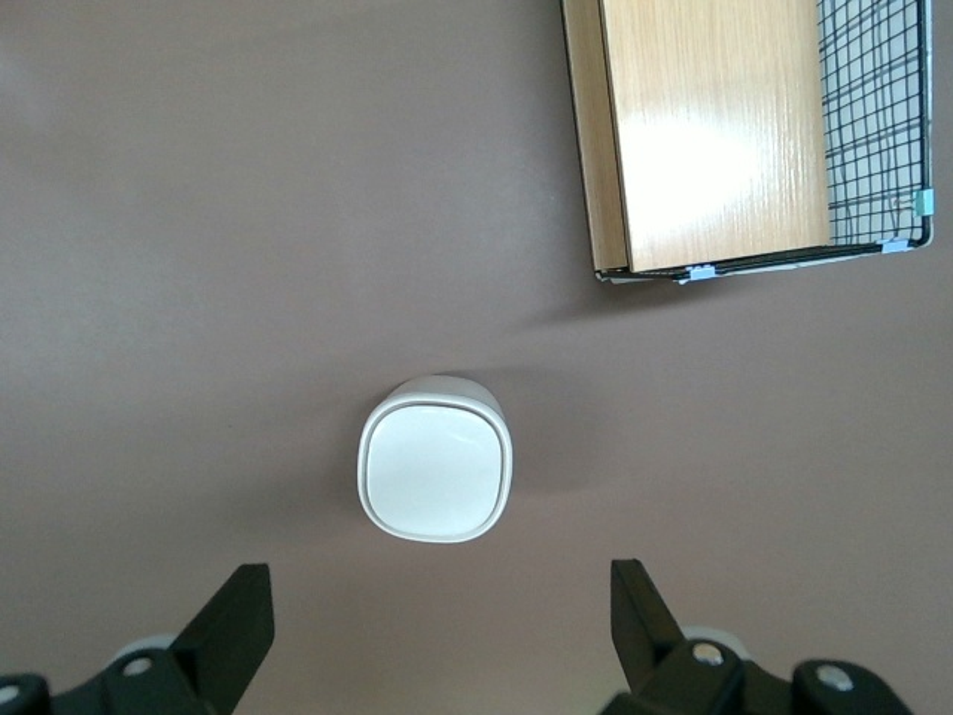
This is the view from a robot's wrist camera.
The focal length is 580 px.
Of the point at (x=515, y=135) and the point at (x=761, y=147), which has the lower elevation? The point at (x=515, y=135).
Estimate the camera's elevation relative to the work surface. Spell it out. Six hundred one millimetres.
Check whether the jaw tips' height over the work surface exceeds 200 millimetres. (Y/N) Y.
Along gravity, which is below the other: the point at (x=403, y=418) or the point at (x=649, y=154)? The point at (x=649, y=154).
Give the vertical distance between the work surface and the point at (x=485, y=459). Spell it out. One hundred nineteen millimetres.
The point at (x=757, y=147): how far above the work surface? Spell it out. Sixty-four millimetres.
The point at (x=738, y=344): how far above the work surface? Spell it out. Zero millimetres.
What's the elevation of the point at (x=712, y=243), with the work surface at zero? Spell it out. Sixty-eight millimetres.
